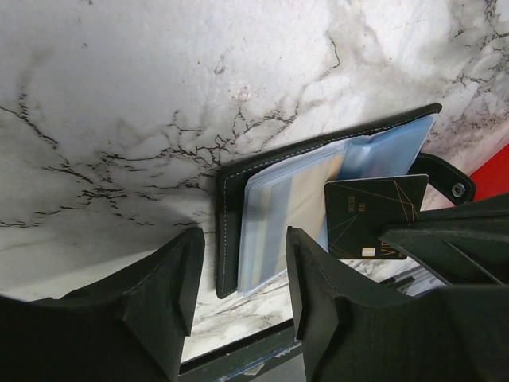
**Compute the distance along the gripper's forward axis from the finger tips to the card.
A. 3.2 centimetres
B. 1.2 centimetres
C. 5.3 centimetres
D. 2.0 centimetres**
A. 3.2 centimetres

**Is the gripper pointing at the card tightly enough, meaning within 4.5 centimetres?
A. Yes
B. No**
B. No

